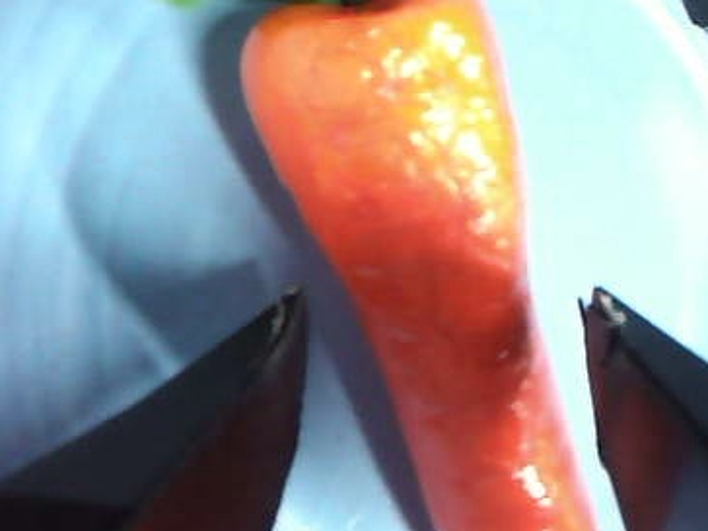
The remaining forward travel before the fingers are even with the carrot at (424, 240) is 0.018 m.
